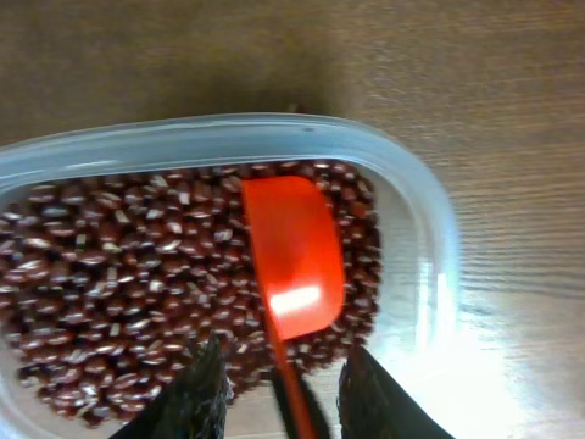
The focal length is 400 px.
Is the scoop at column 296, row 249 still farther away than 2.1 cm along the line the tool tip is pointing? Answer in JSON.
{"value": true}

